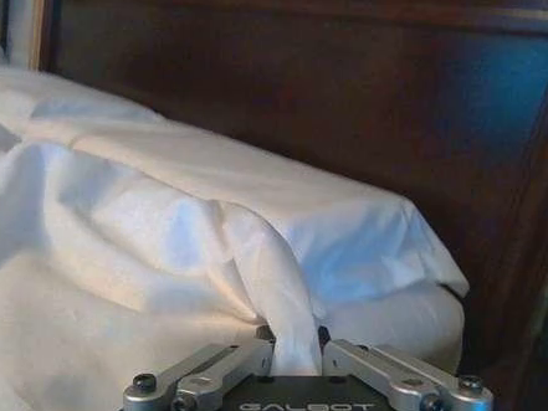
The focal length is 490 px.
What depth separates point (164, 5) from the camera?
4.431 ft

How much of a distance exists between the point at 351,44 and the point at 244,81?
0.981ft

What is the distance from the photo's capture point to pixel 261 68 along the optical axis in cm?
111.3

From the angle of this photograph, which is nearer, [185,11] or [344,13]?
[344,13]

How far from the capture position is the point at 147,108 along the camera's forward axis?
1.435 meters

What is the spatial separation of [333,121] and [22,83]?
859mm

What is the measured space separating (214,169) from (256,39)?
532mm

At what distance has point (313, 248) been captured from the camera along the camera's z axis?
21.30 inches

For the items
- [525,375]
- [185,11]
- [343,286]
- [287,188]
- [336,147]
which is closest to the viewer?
[525,375]

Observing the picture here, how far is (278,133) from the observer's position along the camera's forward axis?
108.6 cm

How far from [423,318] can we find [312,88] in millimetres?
560

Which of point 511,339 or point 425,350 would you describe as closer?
point 425,350

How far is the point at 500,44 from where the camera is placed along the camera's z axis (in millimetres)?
763

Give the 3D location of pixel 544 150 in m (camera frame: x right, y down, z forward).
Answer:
(0.392, -0.079, 0.710)

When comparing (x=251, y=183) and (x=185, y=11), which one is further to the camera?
(x=185, y=11)

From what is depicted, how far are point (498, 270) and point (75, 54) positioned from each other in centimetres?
157.0

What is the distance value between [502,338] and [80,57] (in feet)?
5.200

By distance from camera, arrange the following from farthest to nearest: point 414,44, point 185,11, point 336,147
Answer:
point 185,11 > point 336,147 > point 414,44

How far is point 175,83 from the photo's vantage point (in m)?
1.333

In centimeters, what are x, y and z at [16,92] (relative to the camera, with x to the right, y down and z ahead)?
(-62.1, -27.3, 116.7)

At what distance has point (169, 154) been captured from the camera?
0.748m

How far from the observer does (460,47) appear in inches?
31.73

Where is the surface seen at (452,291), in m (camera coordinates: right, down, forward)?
(0.277, 0.134, 0.755)
